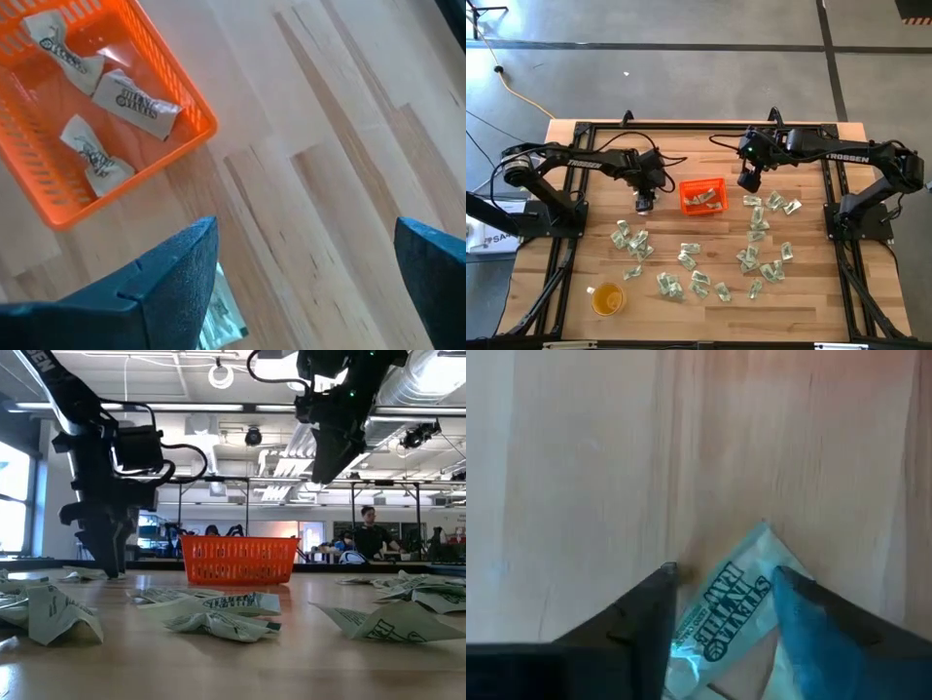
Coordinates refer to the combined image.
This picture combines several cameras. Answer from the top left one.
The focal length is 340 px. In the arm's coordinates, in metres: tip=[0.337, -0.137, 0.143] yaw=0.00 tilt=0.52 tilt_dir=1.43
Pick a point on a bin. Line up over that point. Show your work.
Bin: at (3, 140)
Where the gripper would land: (277, 226)
Offset right in the picture ≈ -0.163 m
Offset up in the picture ≈ 0.049 m
Picture right, in the arm's axes = (cos(yaw), sin(yaw)) = (cos(0.00), sin(0.00)) = (1.000, 0.000)
Picture up, in the arm's axes = (-sin(yaw), cos(yaw)) = (0.000, 1.000)
Move = offset right * picture right + offset up * picture up = -0.163 * (1.000, 0.000) + 0.049 * (0.000, 1.000) = (-0.163, 0.049) m
New position = tip + move = (0.337, -0.137) + (-0.163, 0.049) = (0.174, -0.088) m
Length of the move = sqrt((-0.163)^2 + 0.049^2) = 0.170 m
Lined up already (within 0.02 m)? 0.170 >= 0.02, so no
